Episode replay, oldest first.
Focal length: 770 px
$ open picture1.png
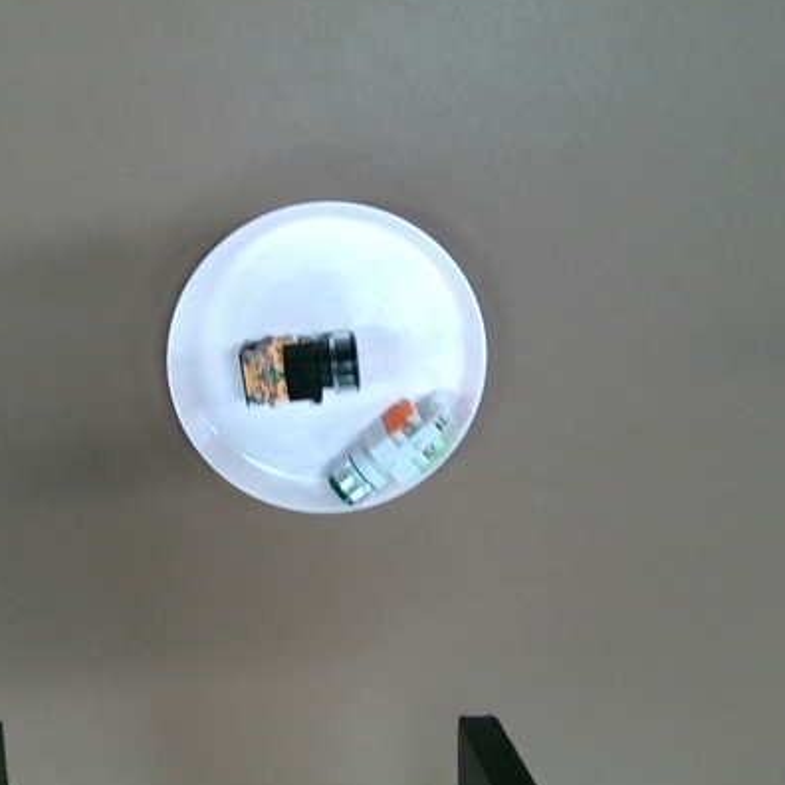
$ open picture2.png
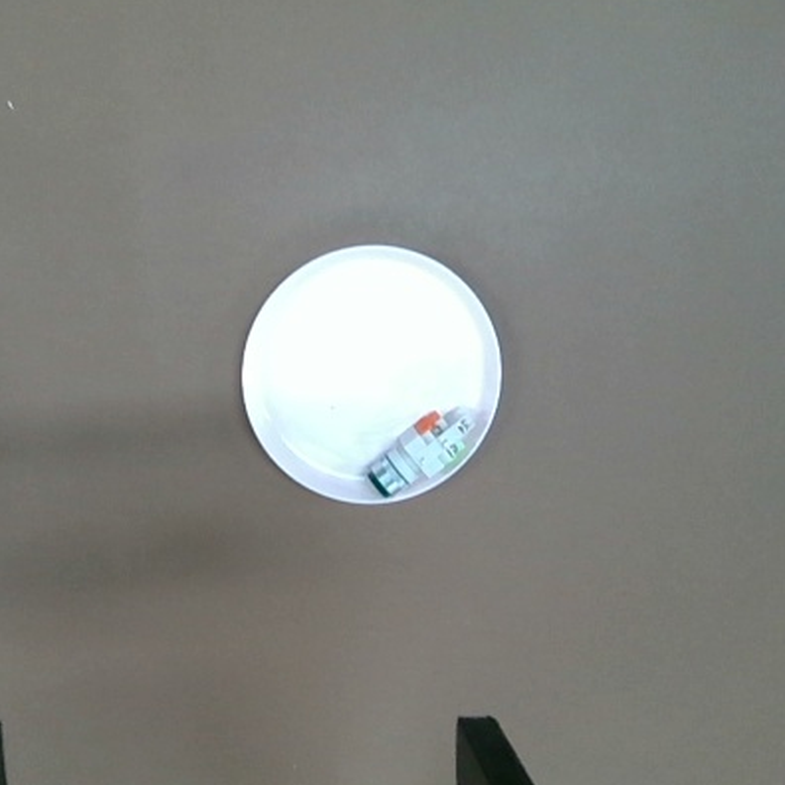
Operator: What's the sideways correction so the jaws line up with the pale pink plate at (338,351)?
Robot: 5.5 centimetres right
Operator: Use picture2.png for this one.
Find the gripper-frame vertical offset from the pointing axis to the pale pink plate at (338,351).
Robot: 8.7 centimetres up
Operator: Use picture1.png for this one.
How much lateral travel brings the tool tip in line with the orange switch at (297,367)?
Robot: 2.3 centimetres right
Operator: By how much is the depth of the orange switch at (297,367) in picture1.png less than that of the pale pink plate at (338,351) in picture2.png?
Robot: 12.8 centimetres
